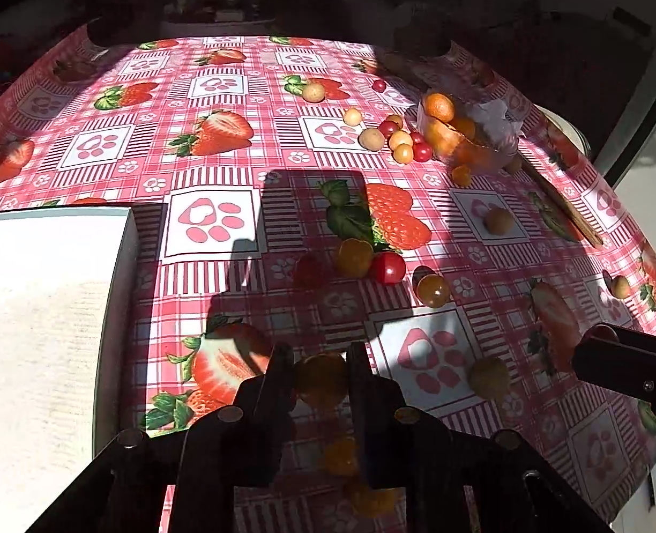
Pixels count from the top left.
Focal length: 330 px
Of pixel x=383, y=333 and pixel x=429, y=265, which lies nearer to the camera?
pixel x=383, y=333
Give me the depth of pixel x=343, y=1. Use centimeters. Number only.
184.7
Please tell me the depth of pixel x=68, y=365 as seen from the camera. Use centimeters. Number only.
13.7
Pixel x=243, y=129 to pixel x=343, y=1, how far? Use centimeters. Number only.
238.4
